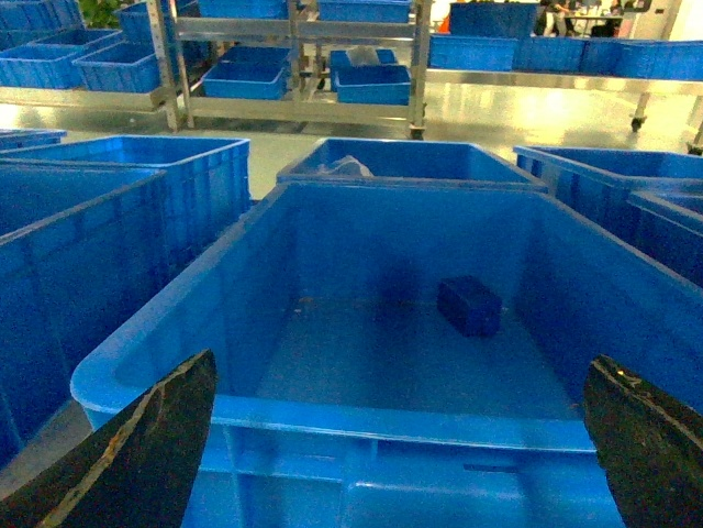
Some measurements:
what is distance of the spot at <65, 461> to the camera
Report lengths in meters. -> It's about 0.07 meters away.
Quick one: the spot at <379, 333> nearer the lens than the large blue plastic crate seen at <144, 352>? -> Nope
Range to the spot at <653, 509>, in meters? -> Close to 0.08 meters.
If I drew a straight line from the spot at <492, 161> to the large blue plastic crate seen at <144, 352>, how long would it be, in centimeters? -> Close to 73 centimeters.
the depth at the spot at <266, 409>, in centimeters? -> About 16 centimeters from the camera.
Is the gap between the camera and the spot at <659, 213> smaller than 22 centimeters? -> Nope
